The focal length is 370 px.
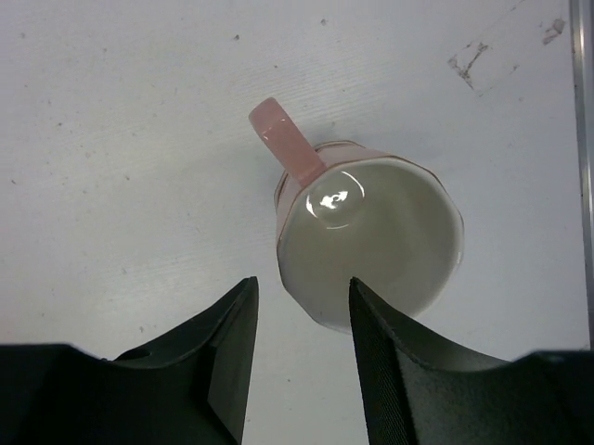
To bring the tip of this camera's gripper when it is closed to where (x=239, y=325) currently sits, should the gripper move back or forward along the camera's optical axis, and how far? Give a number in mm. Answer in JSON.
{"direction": "back", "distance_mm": 41}

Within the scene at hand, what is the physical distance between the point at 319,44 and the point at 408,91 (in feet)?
0.288

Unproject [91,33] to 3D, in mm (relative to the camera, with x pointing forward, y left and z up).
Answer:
(306, 181, 165)

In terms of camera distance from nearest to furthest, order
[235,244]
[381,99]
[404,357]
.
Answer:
[404,357] → [381,99] → [235,244]

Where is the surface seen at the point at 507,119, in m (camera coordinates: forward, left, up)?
(0.330, -0.185, 0.100)

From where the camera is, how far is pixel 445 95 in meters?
0.323

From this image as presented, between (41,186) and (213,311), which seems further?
(41,186)

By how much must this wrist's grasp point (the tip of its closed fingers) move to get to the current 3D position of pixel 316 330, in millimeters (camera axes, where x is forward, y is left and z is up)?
(232, -14, -89)

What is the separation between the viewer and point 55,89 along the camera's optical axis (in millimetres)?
317

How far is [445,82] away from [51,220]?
0.387 meters

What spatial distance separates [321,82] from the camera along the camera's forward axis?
0.319 metres

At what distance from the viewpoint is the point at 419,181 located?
0.504 ft

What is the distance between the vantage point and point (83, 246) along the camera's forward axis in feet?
1.158

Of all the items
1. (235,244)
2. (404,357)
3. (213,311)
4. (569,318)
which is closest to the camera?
(404,357)

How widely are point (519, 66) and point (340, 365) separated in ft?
1.105

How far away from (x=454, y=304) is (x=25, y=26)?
1.536 feet

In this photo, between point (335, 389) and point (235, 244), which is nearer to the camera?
point (235, 244)

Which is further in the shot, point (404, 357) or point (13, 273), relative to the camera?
point (13, 273)

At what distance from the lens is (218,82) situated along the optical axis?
0.317 m

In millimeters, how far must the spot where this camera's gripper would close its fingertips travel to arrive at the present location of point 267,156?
206

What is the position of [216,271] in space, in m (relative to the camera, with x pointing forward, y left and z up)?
(0.362, 0.087, -0.043)

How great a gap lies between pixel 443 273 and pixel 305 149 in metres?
0.083

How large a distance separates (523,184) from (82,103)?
1.356 ft

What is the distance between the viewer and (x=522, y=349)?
15.49 inches

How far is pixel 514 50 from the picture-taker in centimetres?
31.5

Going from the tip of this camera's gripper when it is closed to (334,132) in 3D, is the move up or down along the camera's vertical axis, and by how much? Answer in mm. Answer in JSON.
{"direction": "up", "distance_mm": 105}

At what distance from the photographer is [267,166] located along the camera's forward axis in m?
0.337
